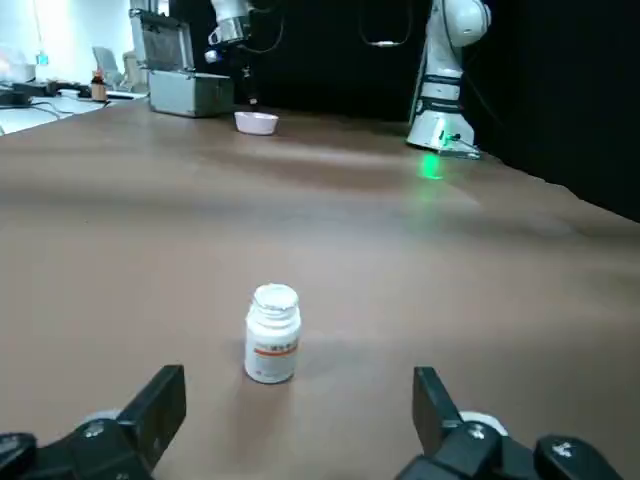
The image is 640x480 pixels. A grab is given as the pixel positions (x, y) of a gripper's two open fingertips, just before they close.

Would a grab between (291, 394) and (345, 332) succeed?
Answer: No

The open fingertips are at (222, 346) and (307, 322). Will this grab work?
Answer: Yes

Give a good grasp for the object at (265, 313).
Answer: [[228, 336], [316, 341]]

